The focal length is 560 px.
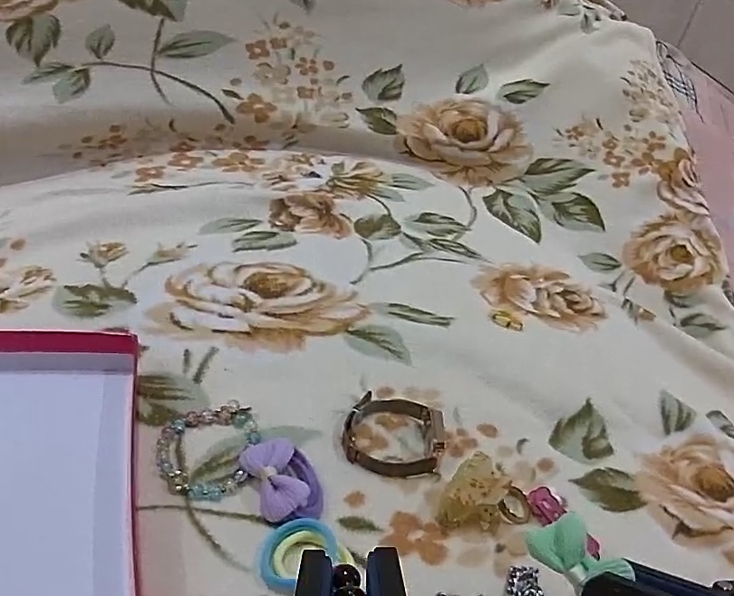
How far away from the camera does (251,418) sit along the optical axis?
0.315 m

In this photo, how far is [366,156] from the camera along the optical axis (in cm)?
65.9

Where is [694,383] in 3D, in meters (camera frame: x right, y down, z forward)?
(0.342, 0.072, 0.507)

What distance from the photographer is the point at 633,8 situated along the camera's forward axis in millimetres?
1007

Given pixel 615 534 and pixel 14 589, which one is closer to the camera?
pixel 14 589

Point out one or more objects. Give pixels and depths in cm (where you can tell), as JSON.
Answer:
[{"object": "crystal bracelet", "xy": [194, 451]}, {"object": "floral quilt", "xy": [159, 184], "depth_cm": 52.3}]

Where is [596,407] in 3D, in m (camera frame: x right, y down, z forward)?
(0.175, 0.076, 0.394)

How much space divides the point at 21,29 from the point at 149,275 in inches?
12.32

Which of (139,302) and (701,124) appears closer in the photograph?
(139,302)

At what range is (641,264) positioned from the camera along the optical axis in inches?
26.39

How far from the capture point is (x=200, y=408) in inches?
12.42

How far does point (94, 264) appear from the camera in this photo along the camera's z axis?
40.5cm

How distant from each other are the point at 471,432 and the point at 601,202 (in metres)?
0.492

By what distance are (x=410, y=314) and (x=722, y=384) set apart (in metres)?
0.373

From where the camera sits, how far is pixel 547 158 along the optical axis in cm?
72.2

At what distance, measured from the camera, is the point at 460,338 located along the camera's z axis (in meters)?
0.427

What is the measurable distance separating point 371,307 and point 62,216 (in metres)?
0.287

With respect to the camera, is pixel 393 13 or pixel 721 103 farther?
pixel 721 103
